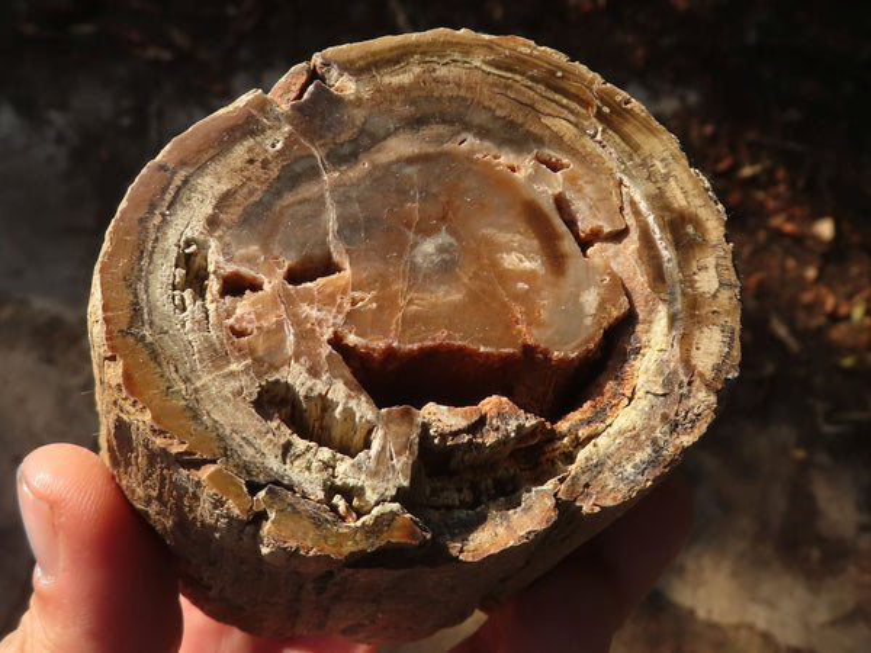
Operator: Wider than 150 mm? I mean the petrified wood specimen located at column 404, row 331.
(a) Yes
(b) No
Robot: (b)
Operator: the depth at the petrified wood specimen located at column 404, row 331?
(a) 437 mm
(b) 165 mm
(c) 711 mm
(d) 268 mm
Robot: (b)
